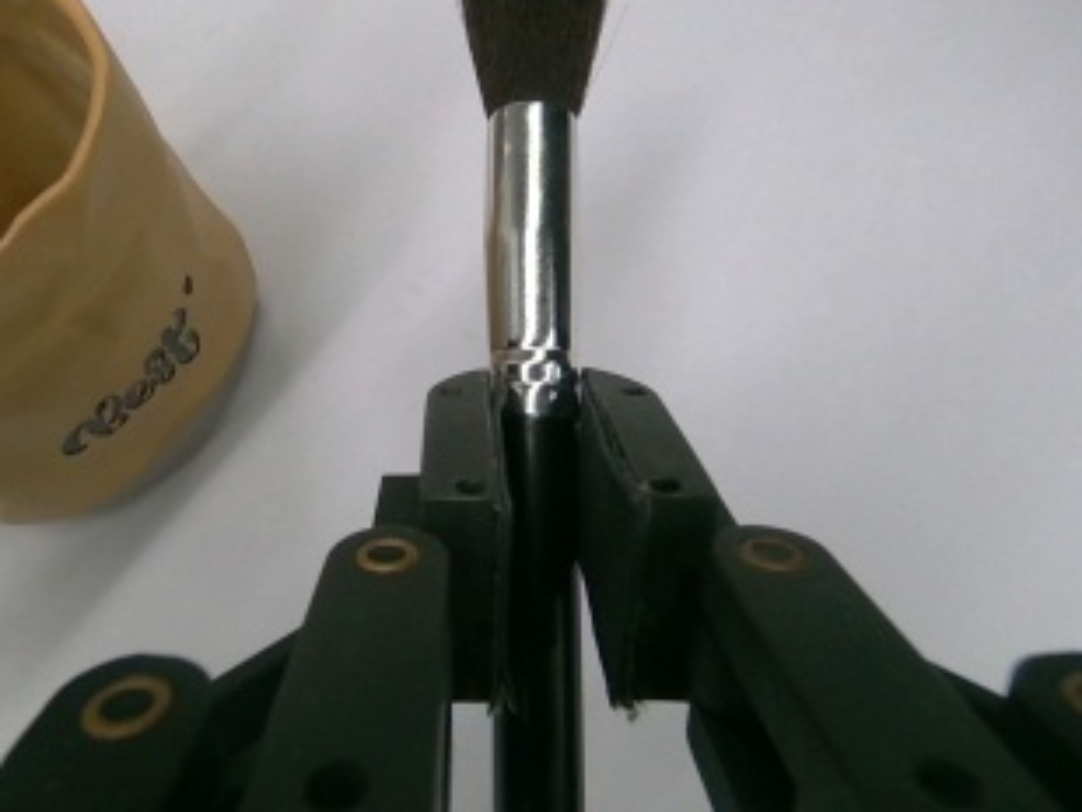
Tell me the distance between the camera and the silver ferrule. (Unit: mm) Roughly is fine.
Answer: 90
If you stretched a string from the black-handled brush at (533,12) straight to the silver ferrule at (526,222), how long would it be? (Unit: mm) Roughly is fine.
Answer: 27
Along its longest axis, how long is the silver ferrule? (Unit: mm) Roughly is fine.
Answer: 38
